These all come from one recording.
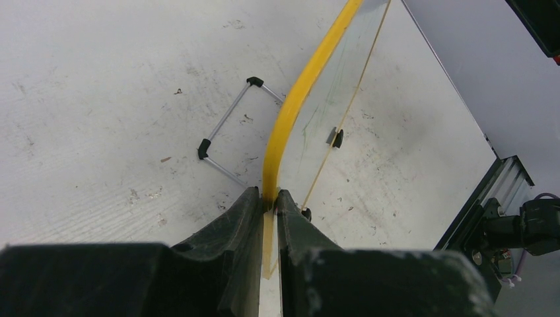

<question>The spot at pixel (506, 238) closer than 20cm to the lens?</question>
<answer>nope</answer>
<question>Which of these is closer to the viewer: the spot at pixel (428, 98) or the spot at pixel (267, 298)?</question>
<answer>spot at pixel (267, 298)</answer>
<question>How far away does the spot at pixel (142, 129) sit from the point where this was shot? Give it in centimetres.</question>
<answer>33</answer>
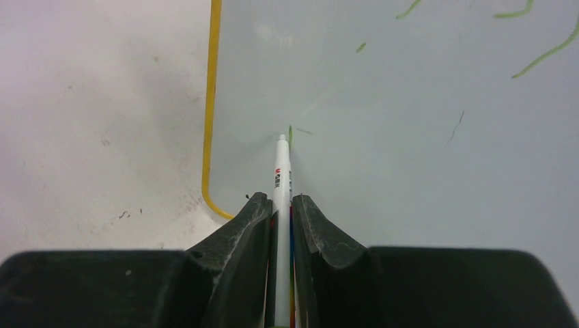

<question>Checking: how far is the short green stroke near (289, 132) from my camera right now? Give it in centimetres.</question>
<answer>20</answer>
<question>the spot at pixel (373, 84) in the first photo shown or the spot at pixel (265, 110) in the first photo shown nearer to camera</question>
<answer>spot at pixel (265, 110) in the first photo shown</answer>
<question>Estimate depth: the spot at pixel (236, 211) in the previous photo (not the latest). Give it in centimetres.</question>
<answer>11</answer>
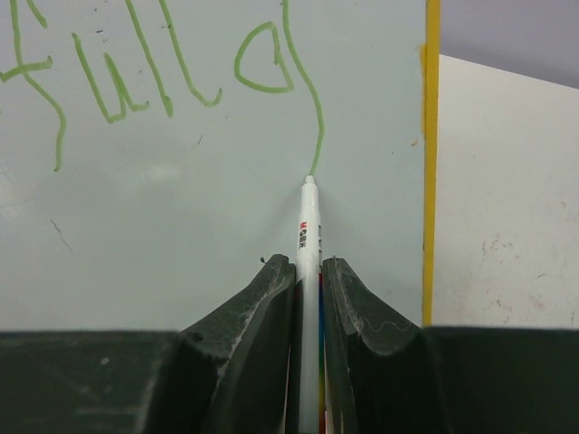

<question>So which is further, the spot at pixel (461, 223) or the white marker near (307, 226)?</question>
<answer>spot at pixel (461, 223)</answer>
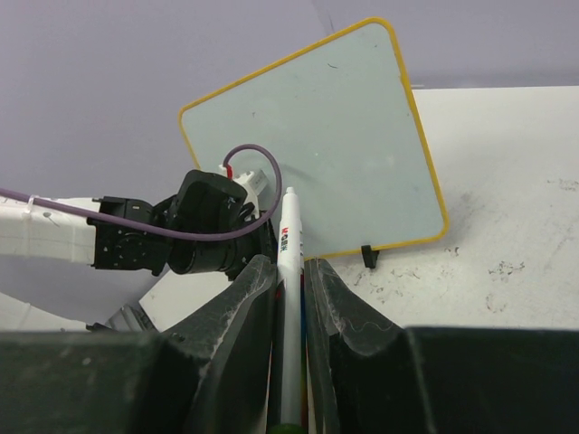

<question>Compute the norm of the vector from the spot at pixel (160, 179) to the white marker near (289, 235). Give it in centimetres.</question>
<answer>70</answer>
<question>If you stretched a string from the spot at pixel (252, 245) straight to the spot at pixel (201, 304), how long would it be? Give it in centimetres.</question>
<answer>24</answer>
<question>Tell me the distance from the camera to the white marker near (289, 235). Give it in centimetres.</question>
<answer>16</answer>
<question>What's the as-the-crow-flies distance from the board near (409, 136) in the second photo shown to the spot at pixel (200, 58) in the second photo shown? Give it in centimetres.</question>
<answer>28</answer>
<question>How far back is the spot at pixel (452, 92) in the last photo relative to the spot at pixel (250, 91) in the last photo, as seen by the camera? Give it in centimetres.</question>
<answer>22</answer>
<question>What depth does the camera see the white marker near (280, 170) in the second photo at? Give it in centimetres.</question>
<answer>16</answer>
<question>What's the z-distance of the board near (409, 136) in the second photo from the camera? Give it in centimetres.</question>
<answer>18</answer>
